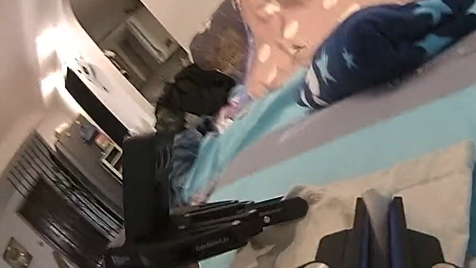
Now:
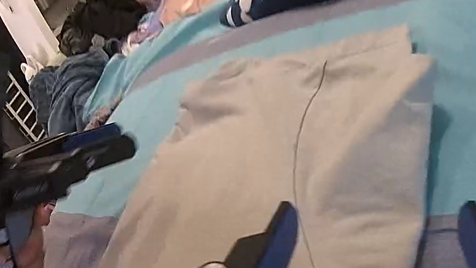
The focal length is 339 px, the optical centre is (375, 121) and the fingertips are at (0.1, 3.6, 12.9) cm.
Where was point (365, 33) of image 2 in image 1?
[419, 156]
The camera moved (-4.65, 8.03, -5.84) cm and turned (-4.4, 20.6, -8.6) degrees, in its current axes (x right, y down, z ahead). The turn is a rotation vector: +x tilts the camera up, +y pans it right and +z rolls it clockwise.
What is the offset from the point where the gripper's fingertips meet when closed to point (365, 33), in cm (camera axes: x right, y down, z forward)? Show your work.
In image 1: (419, 156)
Lens distortion: small
With the camera's turn undone = (419, 156) rotated by (4.4, -20.6, 8.6) degrees = (292, 127)
Disparity in y = 127 - 33 = 94 px
Pixels from centre = 127 - 121 = 6 px
Depth = (focal length × move down - pixels from centre × move ahead) / disparity = (339 × 8.03 - 6 × (-5.84)) / 94 = (2722.17 - (-35.04)) / 94 = 2757.21 / 94 = 29.3 cm
Right of the camera ≈ -0.9 cm
Down from the camera ≈ -7.9 cm
From the fingertips = (right, down, depth) - fingertips = (-0.9, -7.9, 29.3) - (0.1, 3.6, 12.9) = (-1.0, -11.5, 16.4) cm
Would the fingertips close on that exact spot? no
